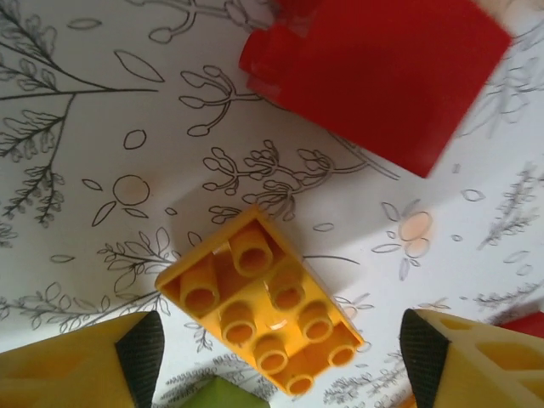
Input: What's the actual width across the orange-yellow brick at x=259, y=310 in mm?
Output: 29 millimetres.
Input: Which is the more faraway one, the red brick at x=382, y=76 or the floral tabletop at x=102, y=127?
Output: The floral tabletop.
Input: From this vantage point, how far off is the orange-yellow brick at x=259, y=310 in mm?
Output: 90 millimetres.
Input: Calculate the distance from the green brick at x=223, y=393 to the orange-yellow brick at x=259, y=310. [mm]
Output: 52 millimetres.
